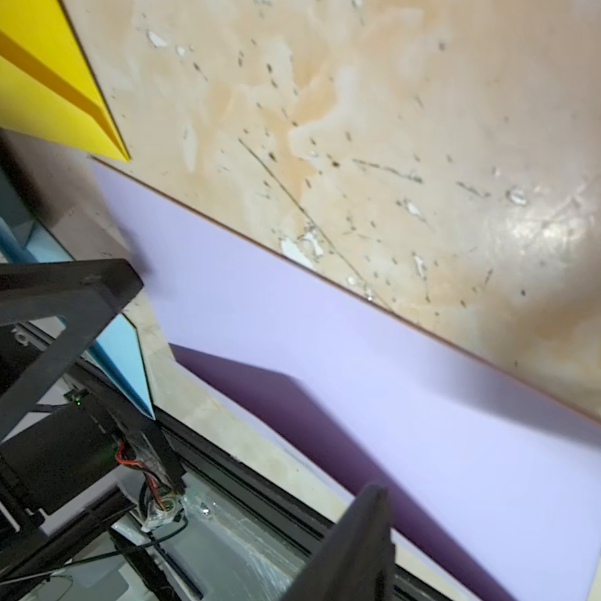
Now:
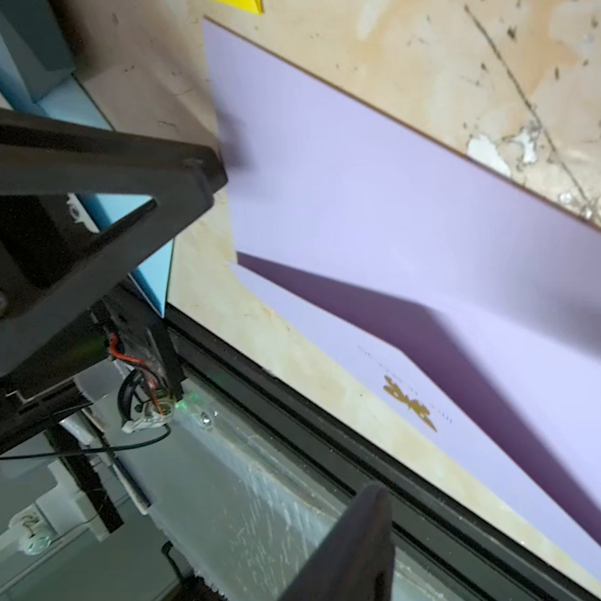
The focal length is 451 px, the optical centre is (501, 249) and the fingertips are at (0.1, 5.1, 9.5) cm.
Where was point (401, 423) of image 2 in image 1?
[329, 492]
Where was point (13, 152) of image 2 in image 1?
out of view
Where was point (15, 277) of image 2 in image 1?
out of view
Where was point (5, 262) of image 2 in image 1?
out of view
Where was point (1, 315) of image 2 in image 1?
out of view
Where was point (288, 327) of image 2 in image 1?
[231, 414]
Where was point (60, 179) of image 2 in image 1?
out of view
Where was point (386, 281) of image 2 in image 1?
[259, 356]
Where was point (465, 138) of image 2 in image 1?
[277, 241]
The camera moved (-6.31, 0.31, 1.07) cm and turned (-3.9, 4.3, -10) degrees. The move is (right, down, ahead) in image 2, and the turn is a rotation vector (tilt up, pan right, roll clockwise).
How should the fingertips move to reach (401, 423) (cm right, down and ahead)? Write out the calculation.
Match in image 1: (329, 492)
Lens distortion: small
Without the rotation = (329, 492) rotated by (3.9, -4.3, 10) degrees = (258, 425)
Disparity in x = 258 - 401 = -143 px
Pixels from centre = 258 - 501 = -243 px
Depth = (focal length * move right - pixels from centre * move ahead) / disparity = (451 * (-6.31) - (-243) * 1.07) / (-143) = (-2845.81 - (-260.01)) / (-143) = -2585.8 / (-143) = 18.1 cm
Right of the camera ~ -4.0 cm
Down from the camera ~ 6.5 cm
Offset = (right, down, depth) - fingertips = (-4.0, 6.5, 18.1) - (0.1, 5.1, 9.5) = (-4.1, 1.4, 8.6) cm
Between the fingers? no
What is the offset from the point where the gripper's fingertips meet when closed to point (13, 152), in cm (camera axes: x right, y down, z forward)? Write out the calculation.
Match in image 1: out of view, so can't triangulate
Depth by eye ~ 13.0 cm
Right of the camera ~ -14.1 cm
Down from the camera ~ -2.6 cm
Offset = (right, down, depth) - fingertips = (-14.1, -2.6, 13.0) - (0.1, 5.1, 9.5) = (-14.2, -7.7, 3.5) cm
Between the fingers? no
